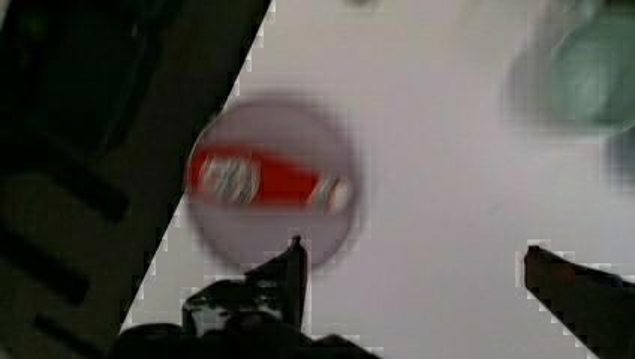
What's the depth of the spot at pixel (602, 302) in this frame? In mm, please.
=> Estimated at 127mm.
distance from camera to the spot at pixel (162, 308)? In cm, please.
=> The depth is 54.9cm.
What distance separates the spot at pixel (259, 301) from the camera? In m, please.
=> 0.112m.
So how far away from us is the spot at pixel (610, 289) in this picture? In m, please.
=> Maybe 0.125m.
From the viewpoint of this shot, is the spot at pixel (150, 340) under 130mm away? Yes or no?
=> yes
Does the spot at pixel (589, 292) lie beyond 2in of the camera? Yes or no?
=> yes
